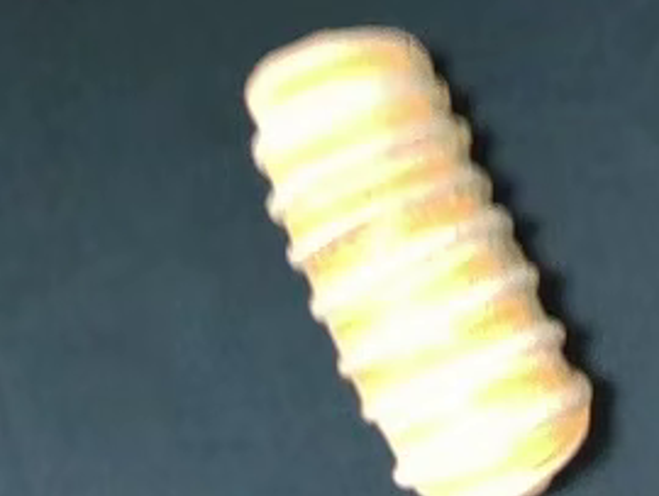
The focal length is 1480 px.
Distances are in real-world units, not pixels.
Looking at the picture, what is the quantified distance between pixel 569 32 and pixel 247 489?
0.174 metres

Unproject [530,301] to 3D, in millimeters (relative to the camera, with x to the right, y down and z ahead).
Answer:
(61, 16, 442)

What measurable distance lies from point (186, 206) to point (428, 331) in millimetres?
89

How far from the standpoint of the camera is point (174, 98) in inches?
18.53

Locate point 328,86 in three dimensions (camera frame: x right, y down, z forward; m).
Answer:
(0.000, -0.048, 0.440)

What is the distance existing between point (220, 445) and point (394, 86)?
121mm

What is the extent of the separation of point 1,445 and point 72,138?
0.097 meters

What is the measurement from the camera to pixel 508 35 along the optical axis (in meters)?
0.467

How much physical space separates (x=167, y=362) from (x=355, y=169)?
0.084 metres

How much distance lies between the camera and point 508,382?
42.5cm

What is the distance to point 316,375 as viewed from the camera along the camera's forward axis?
453 millimetres

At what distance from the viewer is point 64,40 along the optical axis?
476mm

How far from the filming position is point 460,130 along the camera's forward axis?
1.493 feet

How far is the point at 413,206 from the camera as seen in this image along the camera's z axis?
43.4cm

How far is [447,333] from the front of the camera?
42.9cm

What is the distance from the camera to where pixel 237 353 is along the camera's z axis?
17.96 inches

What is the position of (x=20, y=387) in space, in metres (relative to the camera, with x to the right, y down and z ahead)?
(-0.094, 0.043, 0.460)

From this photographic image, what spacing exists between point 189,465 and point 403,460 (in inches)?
2.61
